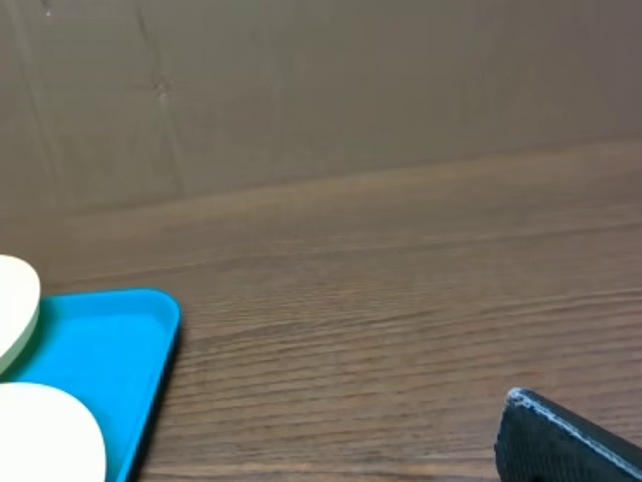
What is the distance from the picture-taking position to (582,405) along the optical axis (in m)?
0.321

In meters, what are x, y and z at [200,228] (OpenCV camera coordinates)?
(-0.122, -0.013, 0.554)

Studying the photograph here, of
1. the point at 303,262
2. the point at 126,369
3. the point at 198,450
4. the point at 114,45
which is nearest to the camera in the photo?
the point at 198,450

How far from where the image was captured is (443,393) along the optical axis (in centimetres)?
33.7

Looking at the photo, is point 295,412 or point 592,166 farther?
point 592,166

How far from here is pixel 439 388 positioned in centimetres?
34.0

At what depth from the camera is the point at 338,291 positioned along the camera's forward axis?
433mm

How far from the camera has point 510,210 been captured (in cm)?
50.6

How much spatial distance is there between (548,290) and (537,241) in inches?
2.43

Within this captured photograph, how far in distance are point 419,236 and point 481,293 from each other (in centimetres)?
9.1

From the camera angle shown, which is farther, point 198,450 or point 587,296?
point 587,296

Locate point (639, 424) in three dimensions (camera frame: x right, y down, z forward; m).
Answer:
(0.155, 0.090, 0.309)

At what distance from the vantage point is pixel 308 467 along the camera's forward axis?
301 millimetres

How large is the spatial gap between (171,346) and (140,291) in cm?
7.8

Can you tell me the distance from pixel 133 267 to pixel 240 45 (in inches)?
9.80

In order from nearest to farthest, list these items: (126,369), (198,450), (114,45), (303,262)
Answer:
1. (198,450)
2. (126,369)
3. (303,262)
4. (114,45)

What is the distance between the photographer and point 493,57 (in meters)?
0.565

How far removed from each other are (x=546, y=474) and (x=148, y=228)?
1.735ft

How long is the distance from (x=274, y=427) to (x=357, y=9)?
39.9 cm

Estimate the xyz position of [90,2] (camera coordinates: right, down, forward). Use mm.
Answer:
(-235, -245, 531)

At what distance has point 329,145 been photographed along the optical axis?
23.96 inches

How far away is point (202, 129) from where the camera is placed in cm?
59.8

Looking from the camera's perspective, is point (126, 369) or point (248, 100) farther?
point (248, 100)
